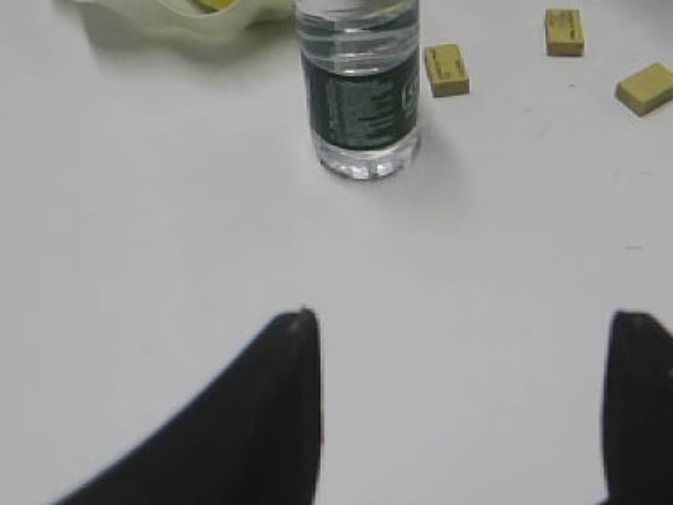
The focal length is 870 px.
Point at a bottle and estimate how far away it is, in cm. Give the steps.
Location: (356, 7)
Edge pixels: (296, 13), (416, 8)
Size in the image = √((416 − 296)² + (13 − 8)²) = 120 px
Actual size ≈ 5.3 cm
Depth = focal length × actual size ÷ size in the image = 870 × 5.3 ÷ 120 = 38.4 cm
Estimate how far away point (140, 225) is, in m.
0.43
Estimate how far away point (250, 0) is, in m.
0.49
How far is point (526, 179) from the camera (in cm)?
46.0
